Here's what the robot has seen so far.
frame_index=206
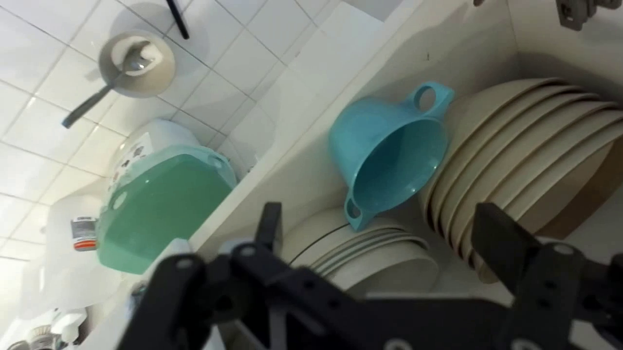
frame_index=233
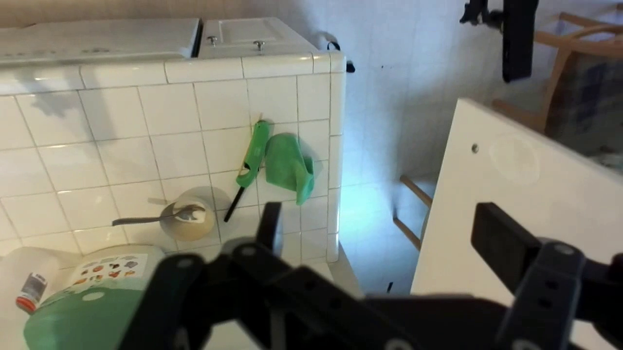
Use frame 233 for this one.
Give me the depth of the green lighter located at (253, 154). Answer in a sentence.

The camera's distance to the green lighter located at (253, 154) comes out to 85.4 centimeters.

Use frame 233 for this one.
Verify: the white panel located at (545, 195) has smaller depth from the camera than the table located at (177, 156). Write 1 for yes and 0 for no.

1

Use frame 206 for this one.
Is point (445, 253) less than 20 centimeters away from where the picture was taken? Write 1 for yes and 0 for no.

0

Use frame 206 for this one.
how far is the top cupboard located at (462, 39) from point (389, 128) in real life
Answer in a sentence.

The distance separating point (389, 128) and the top cupboard located at (462, 39) is roughly 13.4 centimeters.

